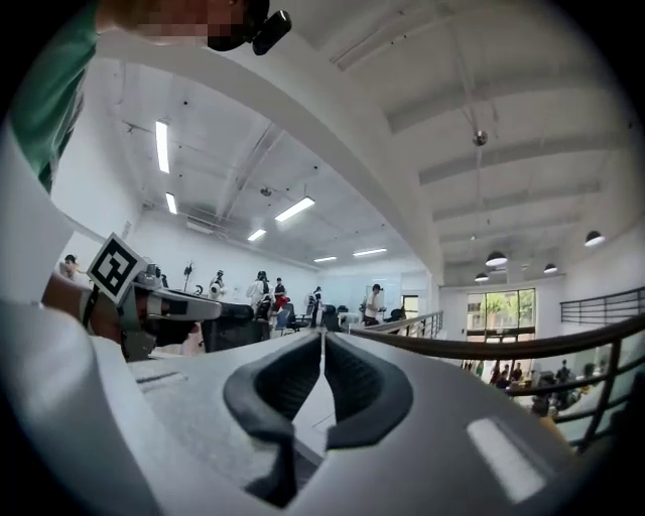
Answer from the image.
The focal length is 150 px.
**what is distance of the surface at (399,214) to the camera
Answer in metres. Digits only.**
1.59

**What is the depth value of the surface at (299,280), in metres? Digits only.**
6.15

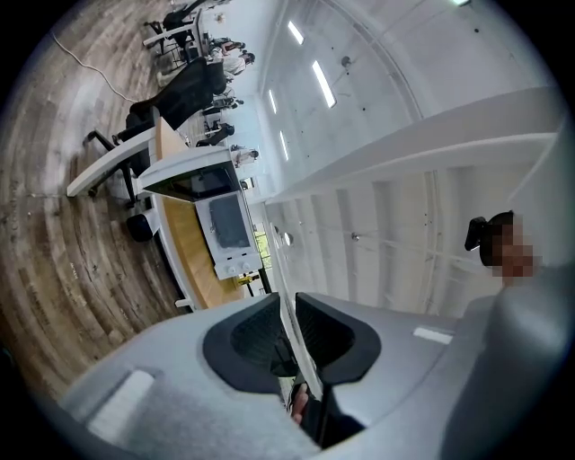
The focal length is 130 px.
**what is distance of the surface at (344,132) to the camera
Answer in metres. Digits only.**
2.75

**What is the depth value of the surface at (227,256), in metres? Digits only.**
0.67

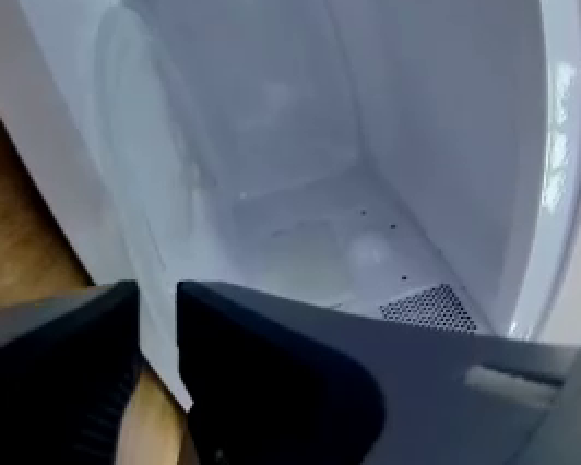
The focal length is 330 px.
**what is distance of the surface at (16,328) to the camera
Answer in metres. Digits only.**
0.06

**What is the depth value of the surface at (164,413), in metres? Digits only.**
0.21

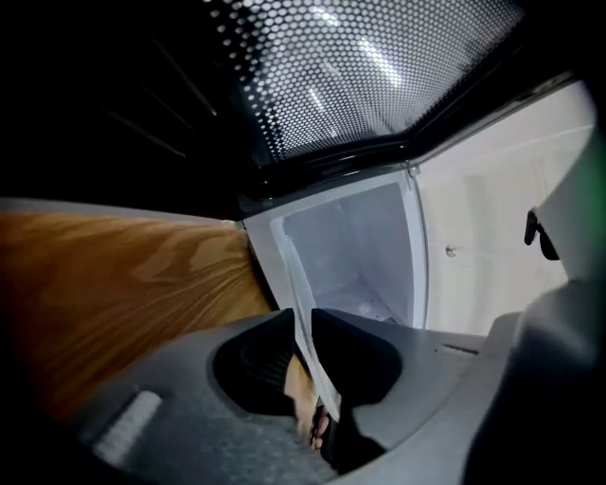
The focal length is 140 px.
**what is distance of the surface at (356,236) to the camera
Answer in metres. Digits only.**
0.39

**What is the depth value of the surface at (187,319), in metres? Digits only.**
0.07

